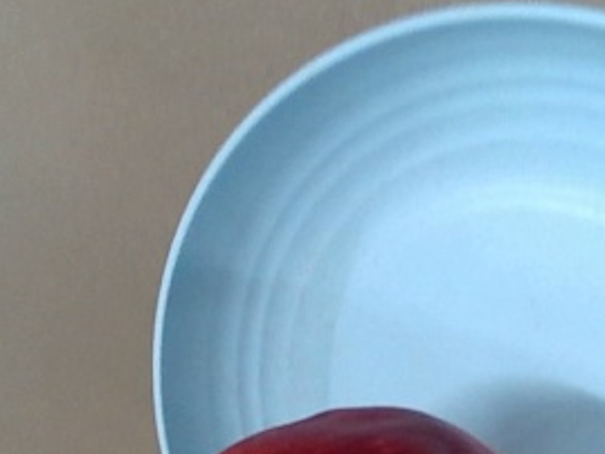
Query: So how far away from us is the surface at (77,126) in this picture (mm)? Leave out the unit.
Result: 285
Query: Tell me the distance between the camera and the surface at (322,219). In mm, please. Leave out the unit.
Result: 225
Query: Is the surface at (430,77) at less than 400 millimeters from the camera? Write 1 for yes and 0 for no.
Result: 1
Query: Of the surface at (516,362) and the surface at (178,43), which has the smaller depth?
Result: surface at (516,362)
Query: Can you tell if the surface at (39,205) is closer to the camera than the surface at (176,259)? Write 1 for yes and 0 for no.
Result: 0
Query: need distance the surface at (178,43) to the surface at (39,205)
In mm, please. Leave out the unit.
Result: 79
